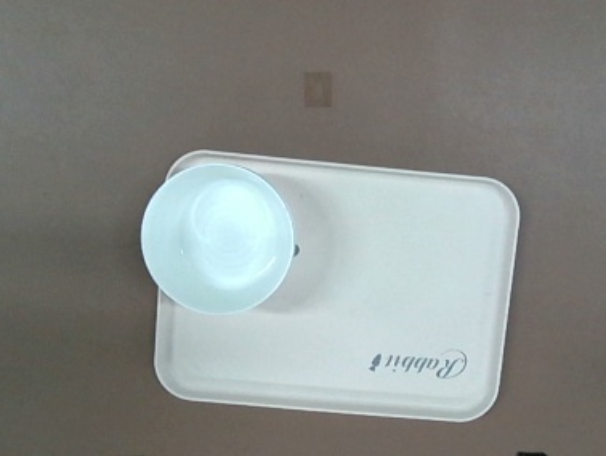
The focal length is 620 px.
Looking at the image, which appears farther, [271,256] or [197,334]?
[197,334]

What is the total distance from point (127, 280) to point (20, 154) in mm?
141

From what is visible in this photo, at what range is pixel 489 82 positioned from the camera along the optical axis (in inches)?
20.72

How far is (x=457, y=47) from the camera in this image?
1.724ft

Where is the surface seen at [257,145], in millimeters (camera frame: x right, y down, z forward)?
(-38, -72, 548)

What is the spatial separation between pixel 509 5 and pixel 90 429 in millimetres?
530

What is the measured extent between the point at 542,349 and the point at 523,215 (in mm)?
124

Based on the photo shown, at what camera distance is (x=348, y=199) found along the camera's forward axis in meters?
0.54

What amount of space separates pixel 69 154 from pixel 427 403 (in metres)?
0.39

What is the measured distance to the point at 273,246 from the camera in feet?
1.72

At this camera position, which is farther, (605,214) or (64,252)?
(64,252)

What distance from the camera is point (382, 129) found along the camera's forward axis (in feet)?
1.76

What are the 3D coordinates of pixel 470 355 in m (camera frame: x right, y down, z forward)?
(0.152, 0.116, 0.550)

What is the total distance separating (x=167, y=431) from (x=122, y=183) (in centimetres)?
22.6

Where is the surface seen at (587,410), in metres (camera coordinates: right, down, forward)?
(0.264, 0.169, 0.549)

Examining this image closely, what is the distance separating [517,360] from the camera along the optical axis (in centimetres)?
54.9

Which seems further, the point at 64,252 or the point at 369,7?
the point at 64,252

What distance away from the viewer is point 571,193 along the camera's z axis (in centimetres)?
53.0

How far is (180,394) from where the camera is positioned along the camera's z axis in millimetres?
574

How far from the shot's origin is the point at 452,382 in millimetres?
553

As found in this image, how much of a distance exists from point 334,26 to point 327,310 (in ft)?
0.81
